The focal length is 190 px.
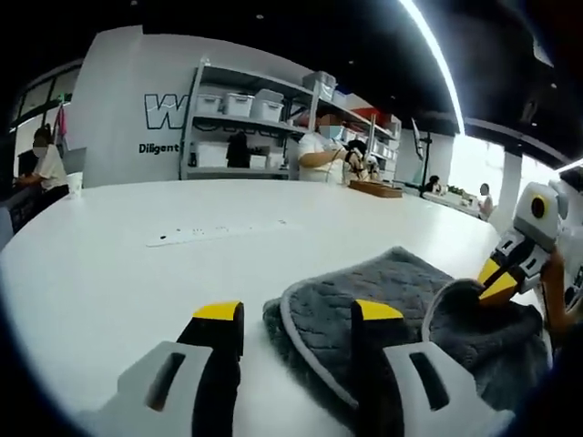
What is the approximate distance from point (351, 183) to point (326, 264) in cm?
101.0

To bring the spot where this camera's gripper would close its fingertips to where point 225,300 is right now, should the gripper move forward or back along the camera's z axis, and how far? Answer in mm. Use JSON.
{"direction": "forward", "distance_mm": 36}

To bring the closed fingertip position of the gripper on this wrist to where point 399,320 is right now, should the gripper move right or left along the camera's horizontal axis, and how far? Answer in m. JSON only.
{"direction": "right", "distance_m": 0.056}

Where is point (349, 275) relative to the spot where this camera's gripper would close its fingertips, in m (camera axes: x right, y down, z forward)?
(0.062, 0.011, 0.073)

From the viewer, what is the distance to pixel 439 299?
133 millimetres

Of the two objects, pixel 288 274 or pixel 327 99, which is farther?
pixel 327 99

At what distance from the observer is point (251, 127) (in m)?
2.403

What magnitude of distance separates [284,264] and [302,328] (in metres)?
0.119

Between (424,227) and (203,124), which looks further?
(203,124)

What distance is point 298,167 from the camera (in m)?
1.510

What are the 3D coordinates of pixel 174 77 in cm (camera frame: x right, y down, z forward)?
(-149.0, -174.2, 154.5)

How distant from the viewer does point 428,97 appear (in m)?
2.758

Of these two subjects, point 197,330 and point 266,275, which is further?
point 266,275

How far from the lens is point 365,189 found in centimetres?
109.0

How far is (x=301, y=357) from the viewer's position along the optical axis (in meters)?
0.107

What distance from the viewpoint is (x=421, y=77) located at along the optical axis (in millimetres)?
2148

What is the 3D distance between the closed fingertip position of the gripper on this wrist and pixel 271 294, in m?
0.065

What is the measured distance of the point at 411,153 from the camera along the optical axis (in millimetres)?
4880

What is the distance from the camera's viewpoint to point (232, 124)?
2.256 metres

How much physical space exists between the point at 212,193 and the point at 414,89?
420.5 centimetres

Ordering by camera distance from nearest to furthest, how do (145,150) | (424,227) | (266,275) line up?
(266,275)
(424,227)
(145,150)

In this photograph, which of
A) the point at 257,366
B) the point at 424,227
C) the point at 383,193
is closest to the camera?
the point at 257,366

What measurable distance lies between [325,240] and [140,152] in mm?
2455

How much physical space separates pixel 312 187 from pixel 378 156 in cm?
332.4

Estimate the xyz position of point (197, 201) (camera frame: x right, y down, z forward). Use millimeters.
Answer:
(-252, -44, 452)

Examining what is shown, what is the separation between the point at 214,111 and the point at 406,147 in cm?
551.6

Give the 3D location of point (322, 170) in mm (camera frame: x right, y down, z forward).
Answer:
(199, -339, 1326)
